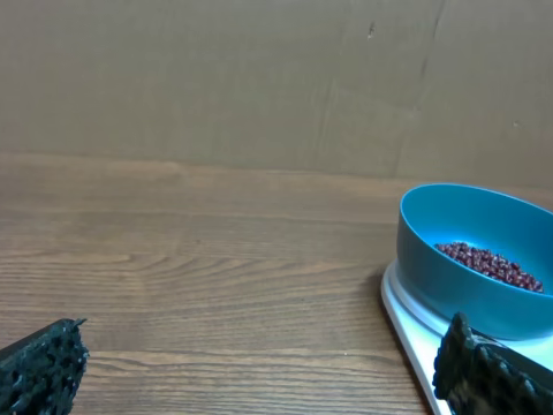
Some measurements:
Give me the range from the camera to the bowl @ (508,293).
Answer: 0.253 m
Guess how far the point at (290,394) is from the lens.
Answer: 0.270 m
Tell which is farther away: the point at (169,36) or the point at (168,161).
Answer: the point at (168,161)
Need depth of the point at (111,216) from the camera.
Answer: 0.443 m
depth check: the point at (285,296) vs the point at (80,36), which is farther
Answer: the point at (80,36)
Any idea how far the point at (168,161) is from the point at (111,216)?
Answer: 0.178 m
